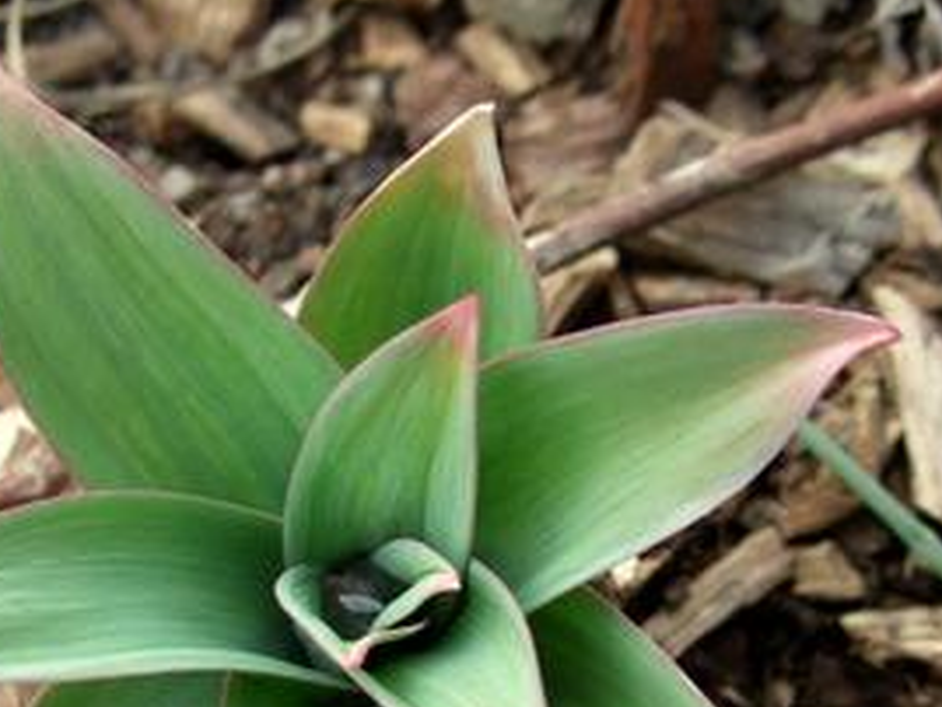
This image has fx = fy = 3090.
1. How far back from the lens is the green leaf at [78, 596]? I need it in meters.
Seen from the camera, the green leaf at [78, 596] lies at a depth of 0.38 meters.
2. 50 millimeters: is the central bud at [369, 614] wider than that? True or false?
False
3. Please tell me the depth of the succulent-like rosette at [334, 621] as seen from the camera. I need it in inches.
The succulent-like rosette at [334, 621] lies at roughly 16 inches from the camera.
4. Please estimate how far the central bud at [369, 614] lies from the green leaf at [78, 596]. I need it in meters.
Measured point to point, the central bud at [369, 614] and the green leaf at [78, 596] are 0.04 meters apart.
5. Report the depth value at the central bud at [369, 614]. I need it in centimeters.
The camera sees the central bud at [369, 614] at a depth of 40 centimeters.
